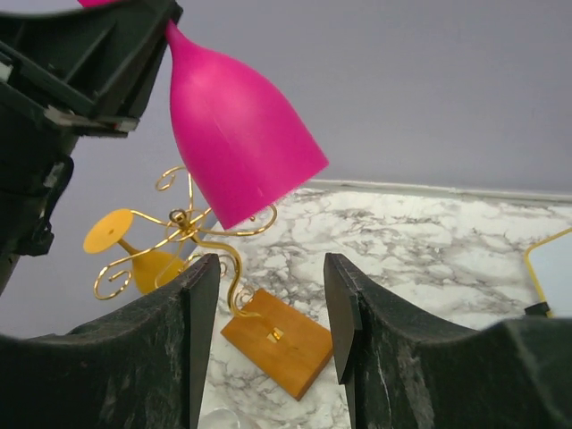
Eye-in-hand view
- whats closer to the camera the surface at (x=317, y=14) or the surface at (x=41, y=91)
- the surface at (x=41, y=91)
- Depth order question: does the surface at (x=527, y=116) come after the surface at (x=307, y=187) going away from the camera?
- no
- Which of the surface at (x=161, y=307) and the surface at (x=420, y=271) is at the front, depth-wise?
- the surface at (x=161, y=307)
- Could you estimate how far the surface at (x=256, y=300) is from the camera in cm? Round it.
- 71 centimetres
